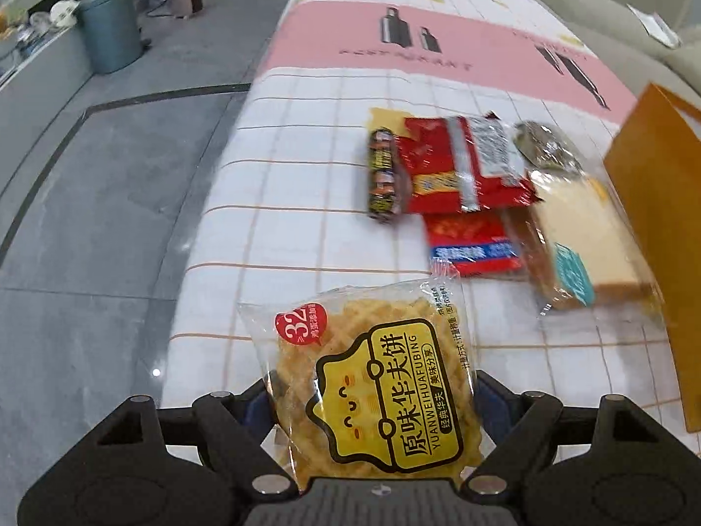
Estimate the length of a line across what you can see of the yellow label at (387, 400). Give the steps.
Actual size ≈ 4.6 cm
Edge pixels: (312, 419), (448, 385)
Apparent size = sqrt((448 - 312)^2 + (419 - 385)^2) = 140 px
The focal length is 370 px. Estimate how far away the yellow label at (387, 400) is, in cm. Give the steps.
Distance from the camera = focal length * actual size / apparent size = 370 * 4.6 / 140 = 12.2 cm
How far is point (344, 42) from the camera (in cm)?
38.3
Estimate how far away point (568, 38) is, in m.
0.562
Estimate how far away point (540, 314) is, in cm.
22.2
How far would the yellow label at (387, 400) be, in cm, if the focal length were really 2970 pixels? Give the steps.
Distance from the camera = focal length * actual size / apparent size = 2970 * 4.6 / 140 = 97.6 cm
